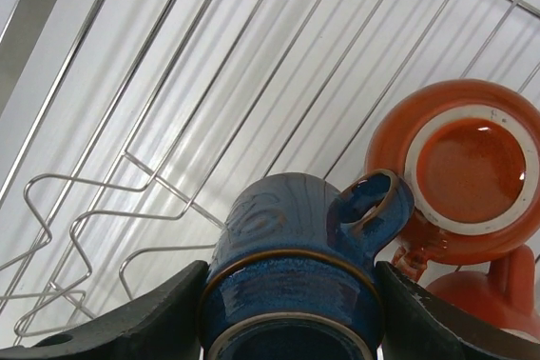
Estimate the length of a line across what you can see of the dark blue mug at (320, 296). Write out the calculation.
Real size ≈ 5.5 cm
Opposite edges: (209, 271), (382, 310)
Apparent size = sqrt((382 - 209)^2 + (310 - 271)^2) = 177 px
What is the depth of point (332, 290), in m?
0.103
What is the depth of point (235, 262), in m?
0.109
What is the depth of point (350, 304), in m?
0.103
